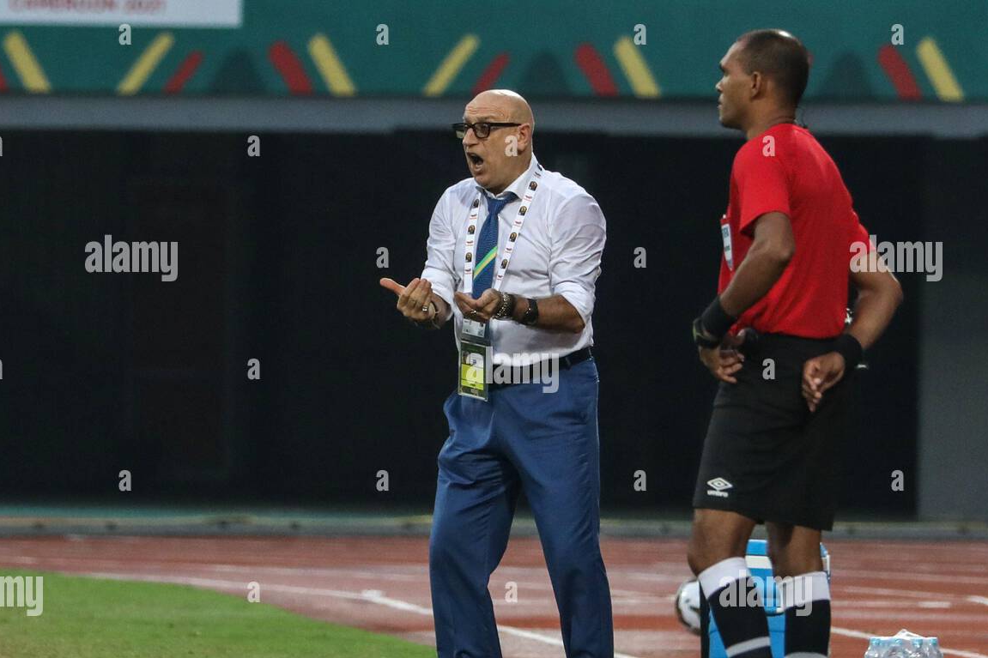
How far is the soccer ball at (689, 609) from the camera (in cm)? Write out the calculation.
Endpoints: (693, 579), (692, 632)
Actual span ≈ 30.8 cm
Apparent span = √((693 - 692)² + (632 - 579)²) = 53 px
Focal length ≈ 2260 px
Depth = focal length × actual span / apparent span = 2260 × 30.8 / 53 = 1313.4 cm
